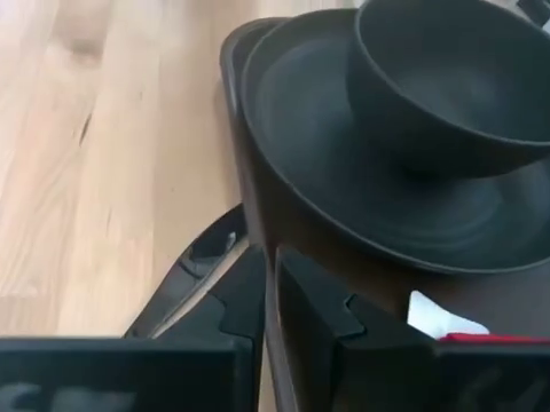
> Which direction and how far sideways to align the fingertips with the black bowl at (x=473, y=96)?
16.8 cm to the right
> Do you know how far the fingertips are from the round black plate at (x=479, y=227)?
about 20.5 cm
> If the hand keeps moving straight where it points, how far until the fingertips are level with the black bowl at (x=473, y=96)?
about 19.4 cm
